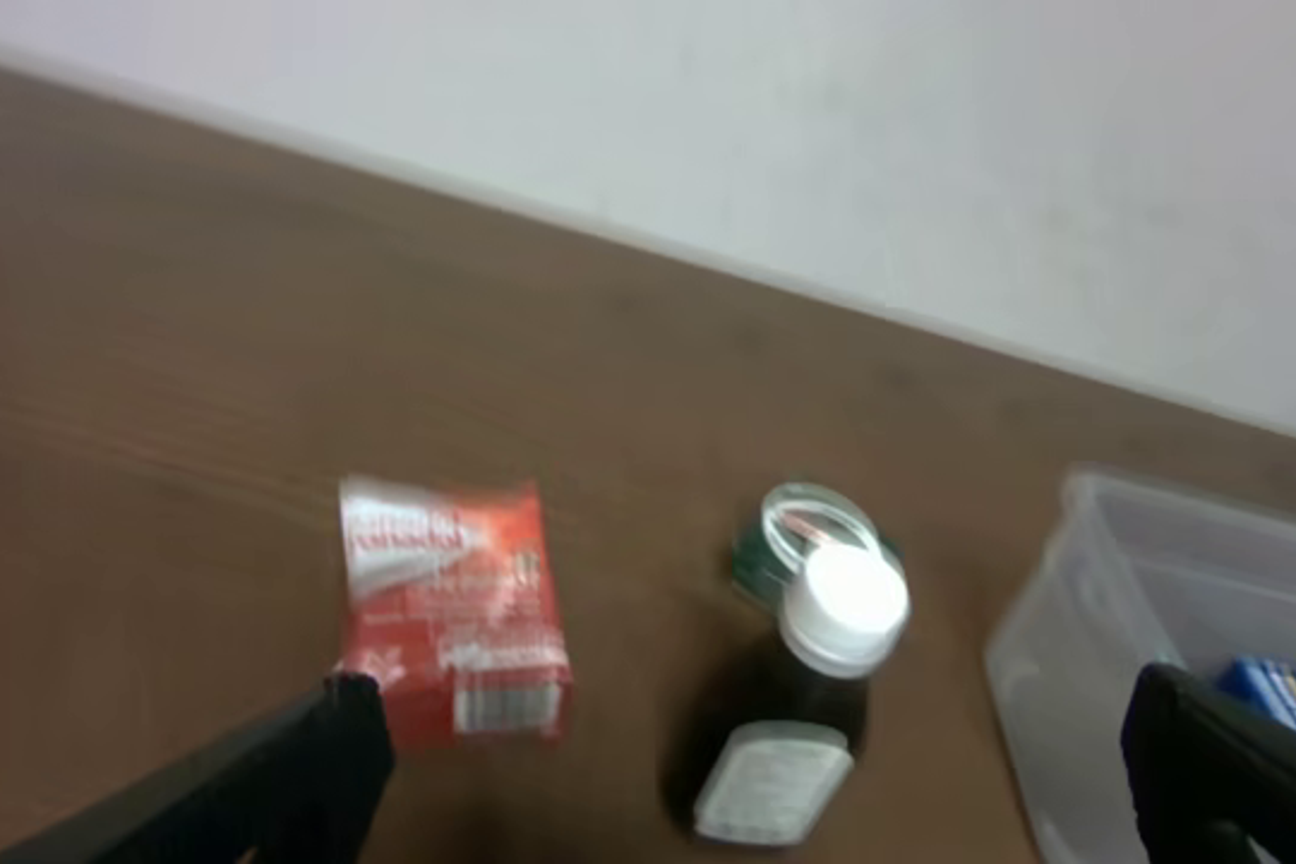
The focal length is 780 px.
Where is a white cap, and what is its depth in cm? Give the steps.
Location: (846, 596)
Edge pixels: (814, 669), (872, 553)
Span in pixels = √((872 − 814)² + (669 − 553)²) = 130 px
Real span ≈ 3.4 cm
Distance from the camera = focal length × real span ÷ span in pixels = 780 × 3.4 ÷ 130 = 20.4 cm
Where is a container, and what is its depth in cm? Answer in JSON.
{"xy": [1182, 579], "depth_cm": 32.1}
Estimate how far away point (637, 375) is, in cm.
45.9
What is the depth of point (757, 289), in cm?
60.6
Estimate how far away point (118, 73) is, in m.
0.53
